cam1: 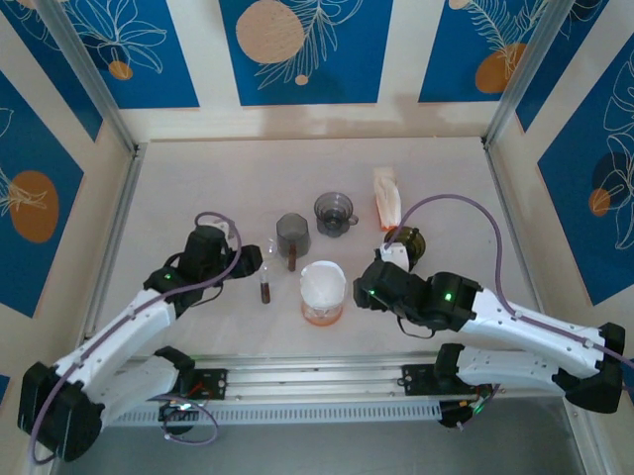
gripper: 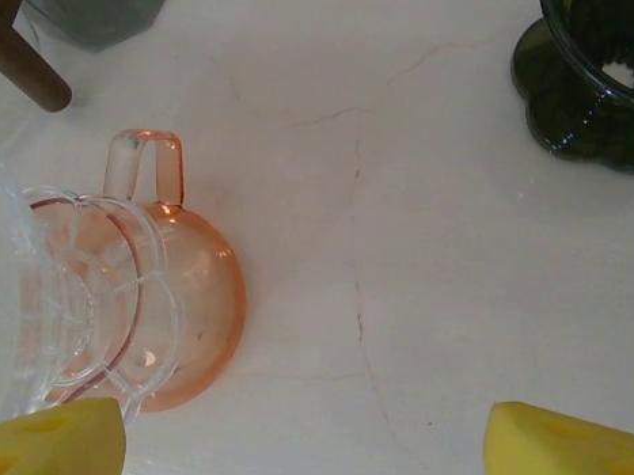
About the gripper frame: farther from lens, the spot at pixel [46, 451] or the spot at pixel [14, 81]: the spot at pixel [14, 81]
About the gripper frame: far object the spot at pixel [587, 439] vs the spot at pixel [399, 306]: the spot at pixel [399, 306]
